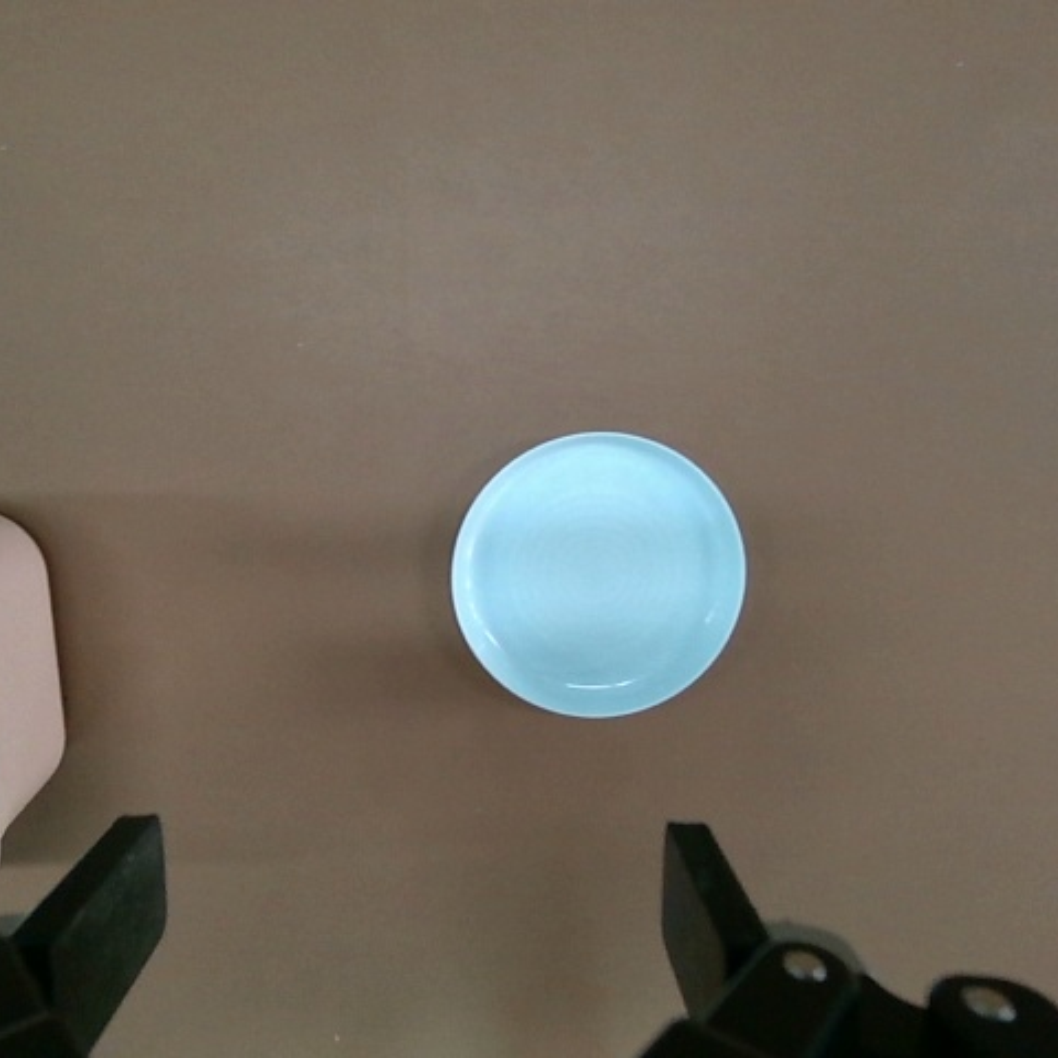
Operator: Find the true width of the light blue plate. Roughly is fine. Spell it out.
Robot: Eighteen centimetres.
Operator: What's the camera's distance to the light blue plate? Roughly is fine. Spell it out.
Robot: Fifty-five centimetres.
